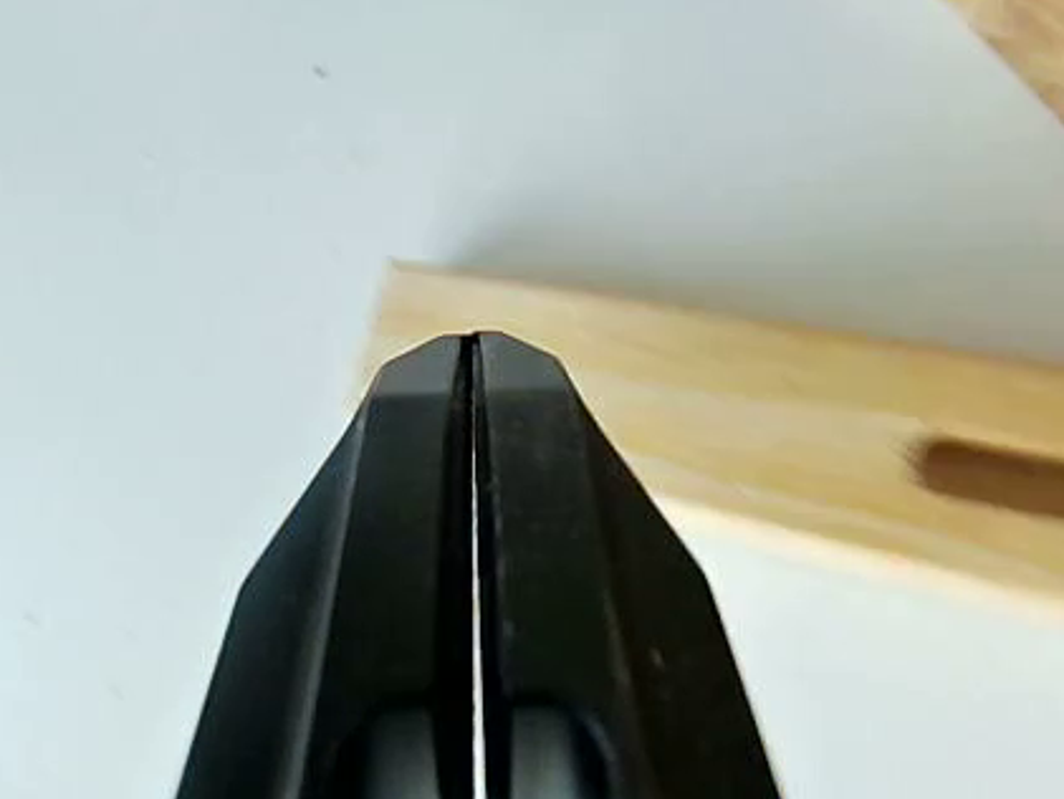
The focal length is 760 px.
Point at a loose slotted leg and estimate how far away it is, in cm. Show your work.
Location: (825, 446)
Edges: (793, 536), (827, 329)
Size in the image = √((827 - 793)² + (536 - 329)²) = 210 px
True size ≈ 3.2 cm
Depth = focal length · true size / size in the image = 760 · 3.2 / 210 = 11.6 cm
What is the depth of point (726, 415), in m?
0.12
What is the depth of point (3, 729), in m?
0.14
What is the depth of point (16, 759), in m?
0.14
